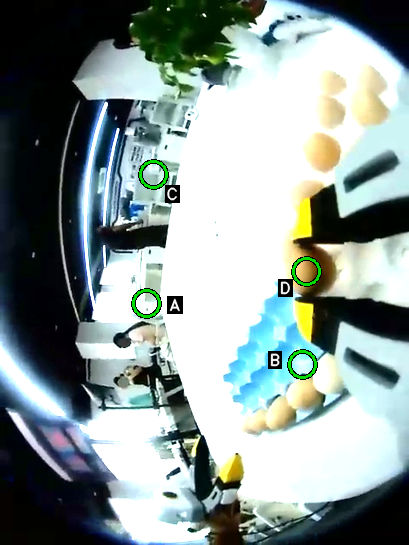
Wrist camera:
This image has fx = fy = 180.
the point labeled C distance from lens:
2.0 meters.
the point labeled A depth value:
3.0 meters.
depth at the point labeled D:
0.1 meters.
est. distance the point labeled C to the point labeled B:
2.4 meters.
